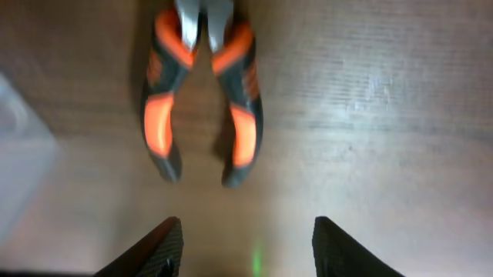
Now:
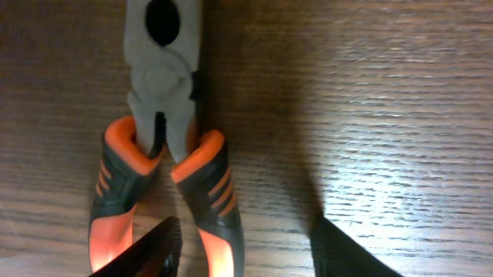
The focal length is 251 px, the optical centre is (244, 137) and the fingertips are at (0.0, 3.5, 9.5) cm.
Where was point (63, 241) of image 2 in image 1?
[112, 125]
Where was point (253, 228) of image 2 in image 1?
[268, 111]
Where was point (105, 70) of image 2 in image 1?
out of view
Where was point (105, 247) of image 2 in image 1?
[157, 124]
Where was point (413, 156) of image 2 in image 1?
[406, 49]
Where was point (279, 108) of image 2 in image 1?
[299, 6]
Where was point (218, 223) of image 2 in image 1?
[248, 103]
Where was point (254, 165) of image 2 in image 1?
[273, 56]
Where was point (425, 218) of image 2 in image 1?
[404, 101]
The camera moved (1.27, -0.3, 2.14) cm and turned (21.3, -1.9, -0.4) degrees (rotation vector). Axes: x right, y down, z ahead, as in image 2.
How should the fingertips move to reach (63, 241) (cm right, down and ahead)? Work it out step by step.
Match in image 1: (112, 125)
Lens distortion: small
Without the rotation = (112, 125) rotated by (-21.3, 1.9, 0.4) degrees = (116, 220)
Parallax in x = 116 − 63 = 53 px
Pixels from centre = 116 − 244 = -128 px
Depth = (focal length × move right − pixels from centre × move ahead) / parallax = (251 × 1.27 − (-128) × 2.14) / 53 = (318.77 − (-273.92)) / 53 = 592.69 / 53 = 11.2 cm
Right of the camera = (x − centre x) × depth / focal length = (63 − 244) × 11.2 / 251 = -8.1 cm
Down from the camera = (y − centre y) × depth / focal length = (241 − 137) × 11.2 / 251 = 4.6 cm
Offset = (right, down, depth) − fingertips = (-8.1, 4.6, 11.2) − (0.0, 3.5, 9.5) = (-8.1, 1.1, 1.7) cm
Is that point where the fingertips would close? no
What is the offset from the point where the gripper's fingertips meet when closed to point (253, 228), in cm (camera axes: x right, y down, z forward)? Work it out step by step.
Match in image 1: (268, 111)
Lens distortion: small
Without the rotation = (268, 111) rotated by (-21.3, 1.9, 0.4) degrees = (277, 206)
Parallax in x = 277 − 253 = 24 px
Pixels from centre = 277 − 244 = 33 px
Depth = (focal length × move right − pixels from centre × move ahead) / parallax = (251 × 1.27 − 33 × 2.14) / 24 = (318.77 − 70.62) / 24 = 248.15 / 24 = 10.3 cm
Right of the camera = (x − centre x) × depth / focal length = (253 − 244) × 10.3 / 251 = 0.4 cm
Down from the camera = (y − centre y) × depth / focal length = (228 − 137) × 10.3 / 251 = 3.7 cm
Offset = (right, down, depth) − fingertips = (0.4, 3.7, 10.3) − (0.0, 3.5, 9.5) = (0.4, 0.2, 0.8) cm
Is that point where the fingertips would close? maybe
